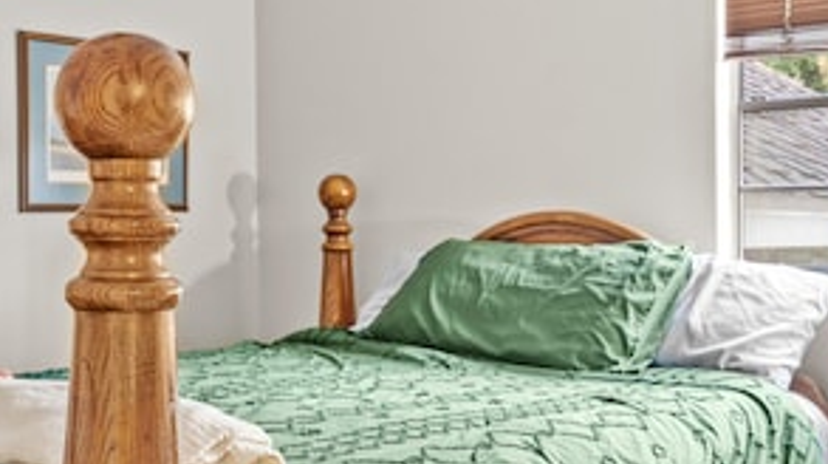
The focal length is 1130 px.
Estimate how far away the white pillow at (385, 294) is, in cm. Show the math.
Opposite edges: (418, 250), (353, 331)
True span ≈ 31.0 cm
Span in the image = sqrt((418 - 353)^2 + (331 - 250)^2) = 104 px
Distance = focal length * true span / span in the image = 1130 * 31.0 / 104 = 336.8 cm
